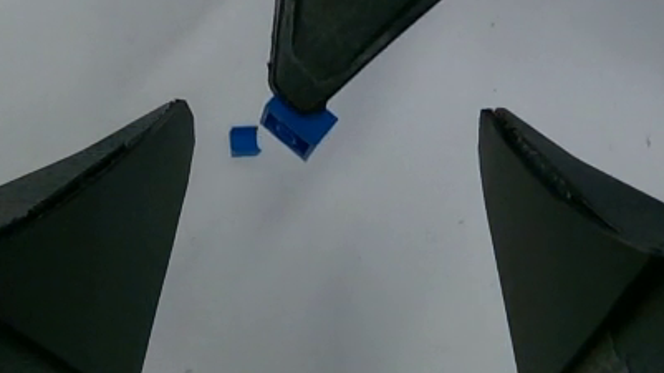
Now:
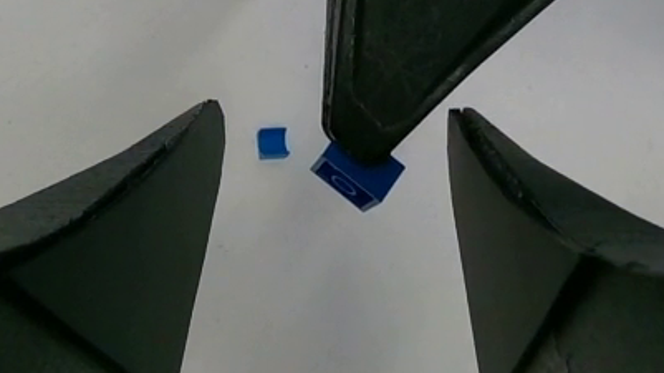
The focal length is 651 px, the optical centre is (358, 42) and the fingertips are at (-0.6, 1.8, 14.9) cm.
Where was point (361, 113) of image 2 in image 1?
[299, 70]
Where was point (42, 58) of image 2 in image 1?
[18, 59]
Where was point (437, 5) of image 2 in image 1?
out of view
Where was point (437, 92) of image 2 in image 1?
[368, 52]
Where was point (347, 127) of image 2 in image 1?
[287, 82]
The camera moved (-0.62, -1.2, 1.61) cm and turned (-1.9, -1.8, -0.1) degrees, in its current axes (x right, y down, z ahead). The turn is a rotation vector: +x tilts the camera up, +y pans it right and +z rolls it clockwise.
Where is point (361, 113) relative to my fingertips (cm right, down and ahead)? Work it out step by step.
Same point in image 1: (299, 70)
Lens distortion: small
Corrected for the turn = (299, 70) rotated by (1.9, 1.8, 0.1) degrees = (320, 48)
Parallax in y = 48 - 113 = -65 px
Pixels from centre = 48 - 42 = 6 px
Depth = (focal length · move down - pixels from centre · move ahead) / parallax = (651 · (-1.2) - 6 · 1.61) / (-65) = (-781.2 - 9.66) / (-65) = -790.86 / (-65) = 12.2 cm
Right of the camera = (x - centre x) · depth / focal length = (361 - 358) · 12.2 / 651 = 0.1 cm
Down from the camera = (y - centre y) · depth / focal length = (113 - 42) · 12.2 / 651 = 1.3 cm
Offset = (right, down, depth) - fingertips = (0.1, 1.3, 12.2) - (-0.6, 1.8, 14.9) = (0.7, -0.5, -2.7) cm
Would the fingertips close on that exact spot? no
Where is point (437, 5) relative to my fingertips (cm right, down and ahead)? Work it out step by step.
Same point in image 1: out of view, so can't triangulate
Estimated depth ≈ 13.6 cm
Right of the camera = (x - centre x) · depth / focal length = (437 - 358) · 13.6 / 651 = 1.7 cm
Down from the camera = (y - centre y) · depth / focal length = (5 - 42) · 13.6 / 651 = -0.8 cm
Offset = (right, down, depth) - fingertips = (1.7, -0.8, 13.6) - (-0.6, 1.8, 14.9) = (2.3, -2.6, -1.3) cm
Would the fingertips close on that exact spot? no
